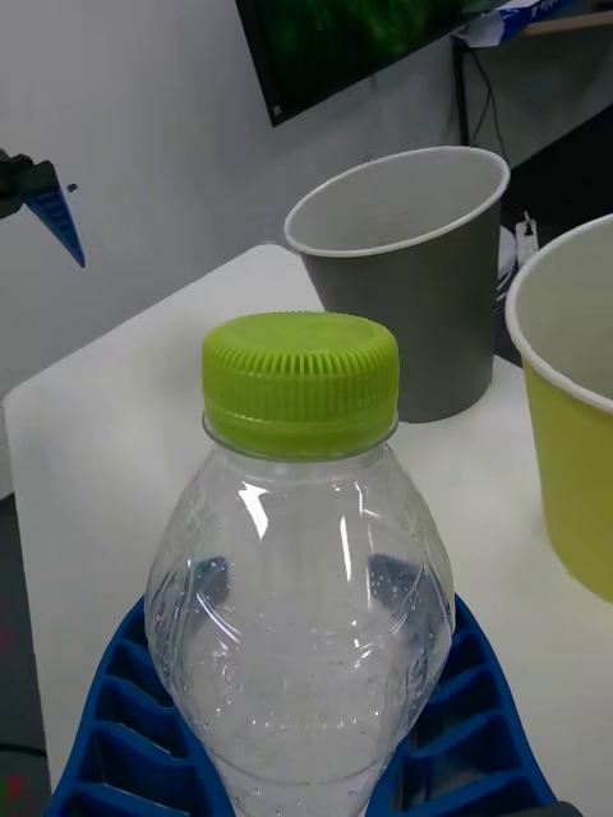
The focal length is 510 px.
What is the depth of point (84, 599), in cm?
53.3
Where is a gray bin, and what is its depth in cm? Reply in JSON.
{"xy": [424, 248], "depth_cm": 39.3}
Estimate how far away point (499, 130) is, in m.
2.255
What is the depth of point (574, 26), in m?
1.734
